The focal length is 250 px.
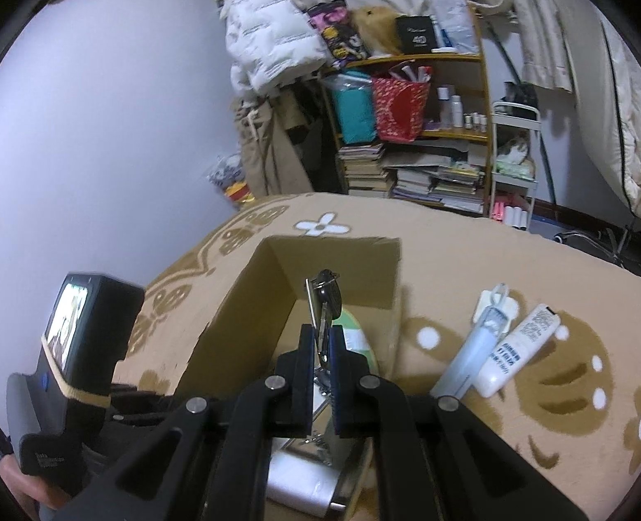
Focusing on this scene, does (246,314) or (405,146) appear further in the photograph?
(405,146)

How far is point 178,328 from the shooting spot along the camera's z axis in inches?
13.82

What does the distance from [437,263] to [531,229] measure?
100.4 cm

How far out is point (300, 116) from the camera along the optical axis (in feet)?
3.48

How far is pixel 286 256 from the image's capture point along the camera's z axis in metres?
0.28

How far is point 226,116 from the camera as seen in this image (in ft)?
3.78

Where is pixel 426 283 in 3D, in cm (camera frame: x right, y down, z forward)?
(13.6, 2.9, 30.8)

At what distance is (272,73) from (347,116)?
36.9cm

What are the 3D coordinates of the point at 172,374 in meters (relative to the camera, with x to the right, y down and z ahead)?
(-0.206, 0.157, 0.285)

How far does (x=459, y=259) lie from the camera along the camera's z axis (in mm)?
325

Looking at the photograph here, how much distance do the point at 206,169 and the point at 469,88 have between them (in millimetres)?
1315

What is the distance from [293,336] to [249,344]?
64 millimetres

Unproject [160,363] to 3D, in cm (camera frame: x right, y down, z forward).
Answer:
(-23.9, 15.3, 30.3)

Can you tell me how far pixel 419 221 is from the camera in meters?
0.42

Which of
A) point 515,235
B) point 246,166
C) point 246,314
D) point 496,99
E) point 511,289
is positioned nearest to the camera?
point 246,314

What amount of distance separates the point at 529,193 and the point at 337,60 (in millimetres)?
981

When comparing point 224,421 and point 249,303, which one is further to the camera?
point 249,303

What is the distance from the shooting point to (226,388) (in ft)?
0.68

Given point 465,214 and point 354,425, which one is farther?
point 465,214

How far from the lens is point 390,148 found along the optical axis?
1.04m

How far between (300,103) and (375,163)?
469mm

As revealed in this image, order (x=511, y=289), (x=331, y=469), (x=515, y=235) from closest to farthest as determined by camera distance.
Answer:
1. (x=331, y=469)
2. (x=511, y=289)
3. (x=515, y=235)

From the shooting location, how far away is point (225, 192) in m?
1.21
